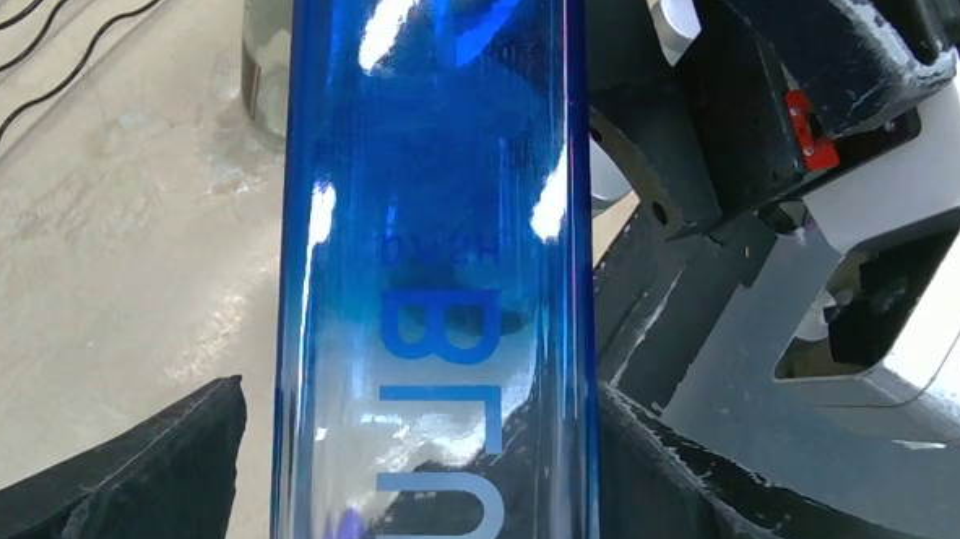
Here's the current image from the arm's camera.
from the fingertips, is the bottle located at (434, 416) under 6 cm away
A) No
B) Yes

B) Yes

